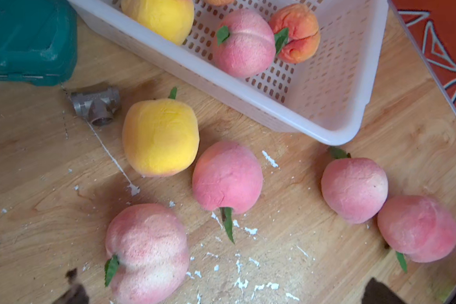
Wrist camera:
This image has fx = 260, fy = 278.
Which direction, left or right in the image, do you nudge the orange peach at 295,17 to move it farther from the pink-red round toy peach at 146,238?
right
Does the pink-red round toy peach at 146,238 fall inside the right half of the frame?
no
With only the camera's flash as light, would the pink-red round toy peach at 146,238 receive more flash light than the orange peach at 295,17?
yes
A time-of-flight sensor at the camera times light round trips. Which gives the longer round trip: the pink-red round toy peach at 146,238 or the orange peach at 295,17?
the orange peach
